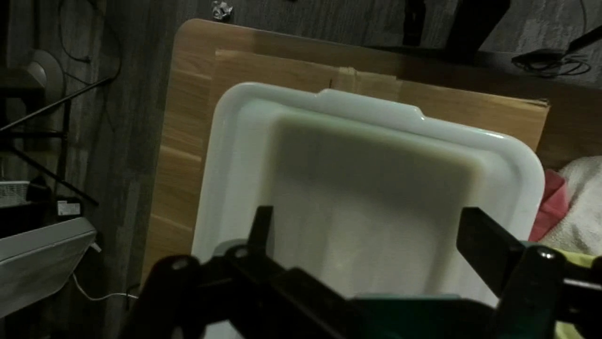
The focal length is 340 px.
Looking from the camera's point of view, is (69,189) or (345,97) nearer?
(345,97)

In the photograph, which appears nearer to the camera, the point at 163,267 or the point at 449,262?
the point at 163,267

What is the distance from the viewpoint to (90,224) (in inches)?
75.62

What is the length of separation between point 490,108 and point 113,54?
197.2cm

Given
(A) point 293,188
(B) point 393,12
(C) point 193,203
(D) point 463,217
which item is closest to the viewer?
(D) point 463,217

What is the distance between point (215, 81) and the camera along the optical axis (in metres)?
0.425

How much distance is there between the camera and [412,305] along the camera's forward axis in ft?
0.304

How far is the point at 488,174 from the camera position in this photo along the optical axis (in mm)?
284

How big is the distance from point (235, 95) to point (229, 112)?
15 millimetres

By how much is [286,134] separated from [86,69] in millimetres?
2028

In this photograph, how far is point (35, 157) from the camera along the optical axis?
6.831ft

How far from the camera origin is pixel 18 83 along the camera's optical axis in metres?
1.842

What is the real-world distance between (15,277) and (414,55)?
194.8 cm

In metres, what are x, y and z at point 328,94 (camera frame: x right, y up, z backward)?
(0.022, 0.064, -0.289)

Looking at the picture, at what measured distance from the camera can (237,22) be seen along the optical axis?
1559 mm

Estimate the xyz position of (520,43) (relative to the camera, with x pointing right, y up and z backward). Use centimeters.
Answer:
(73.5, 43.3, -116.4)

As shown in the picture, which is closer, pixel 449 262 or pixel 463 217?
pixel 463 217

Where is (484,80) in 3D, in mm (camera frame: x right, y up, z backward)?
(302, 152, -573)

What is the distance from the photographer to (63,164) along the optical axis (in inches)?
79.13

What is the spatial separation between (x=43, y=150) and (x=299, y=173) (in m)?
2.306

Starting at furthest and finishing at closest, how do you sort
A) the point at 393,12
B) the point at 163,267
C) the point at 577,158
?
the point at 393,12 > the point at 577,158 > the point at 163,267

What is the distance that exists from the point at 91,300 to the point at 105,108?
1.108 m

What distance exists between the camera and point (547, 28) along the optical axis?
44.68 inches
